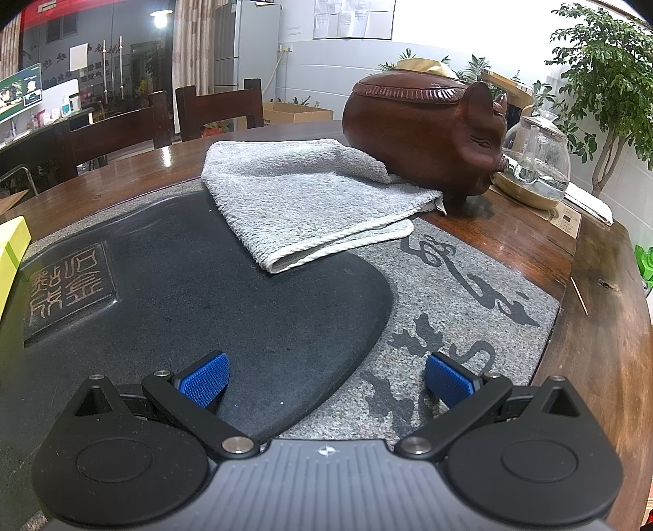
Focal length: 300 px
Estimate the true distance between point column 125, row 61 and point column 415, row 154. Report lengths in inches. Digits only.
143.7
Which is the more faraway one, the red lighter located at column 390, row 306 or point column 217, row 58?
red lighter not visible
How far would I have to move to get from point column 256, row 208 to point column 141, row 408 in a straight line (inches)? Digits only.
8.3
